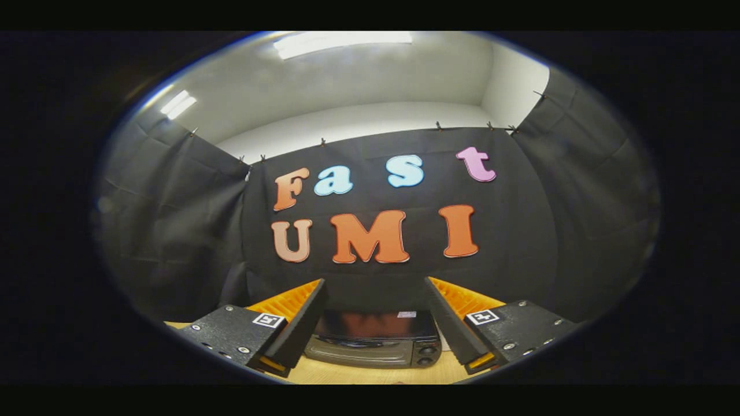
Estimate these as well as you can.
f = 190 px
How distant is point (393, 85) from point (228, 234) (centimeters)? 234.4
Which is closest to the camera between point (228, 234) and point (393, 85)? point (228, 234)
Depth check: which is nearer the camera, point (288, 240) or point (285, 121)? point (288, 240)
How far apart are point (469, 147) and point (285, 121) in real space, point to point (centimeters)? 219.1
Where along the depth axis is point (222, 211), counting from the camera (centimeters)? 101.4
Distance from point (266, 281) to point (222, 211) (centimeters)? 64.6
What's the distance from my viewpoint to point (266, 281) (centimeters)? 109.1
Camera distance of point (469, 147) (centimeters)? 104.3
